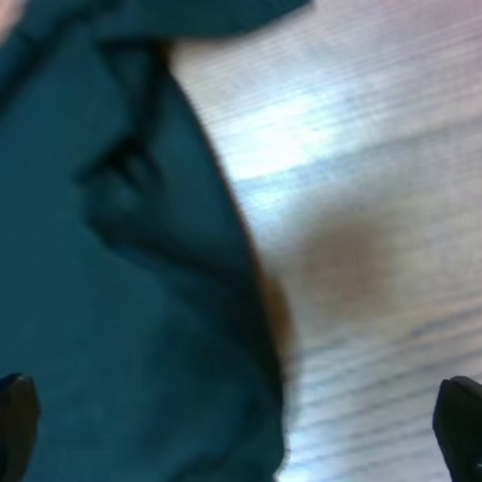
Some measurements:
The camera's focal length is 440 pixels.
Query: Estimate how far from the lens the dark cloth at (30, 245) is.
Result: 9.6 inches
Query: For the dark cloth, what's the left/right correction for the gripper?
Result: 4.6 inches to the left
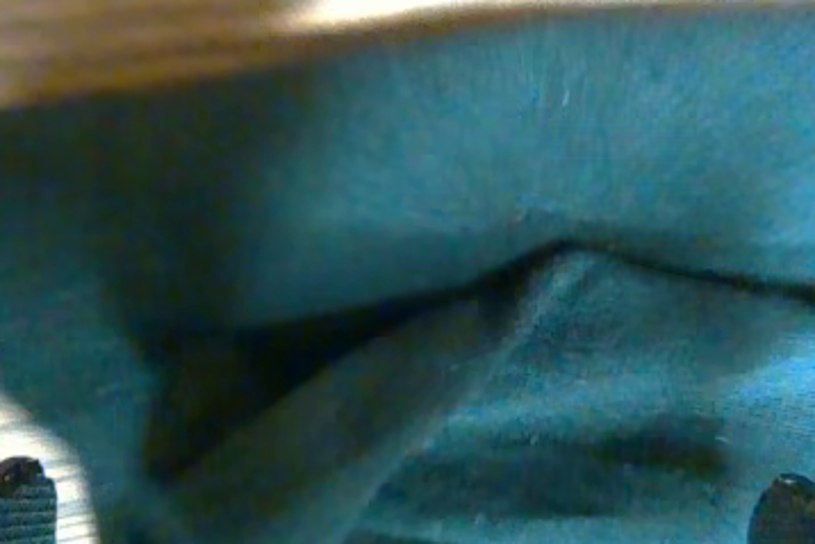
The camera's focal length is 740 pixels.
Query: Estimate how far from the lens the dark cloth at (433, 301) is.
Result: 4.8 inches
Query: For the dark cloth, what's the left/right correction for the gripper?
Result: 0.2 inches to the right
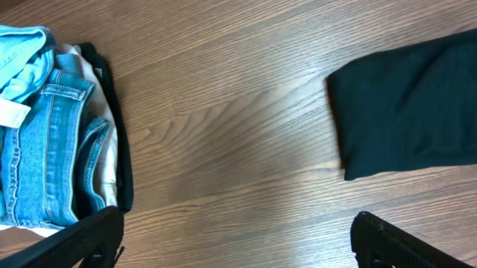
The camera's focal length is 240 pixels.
Query: Estimate how far from the lens the dark cloth at (403, 90) is.
Result: 12.2 inches
Query: For the dark cloth at (403, 90), what's the left/right correction for the gripper?
Result: 8.4 inches to the right
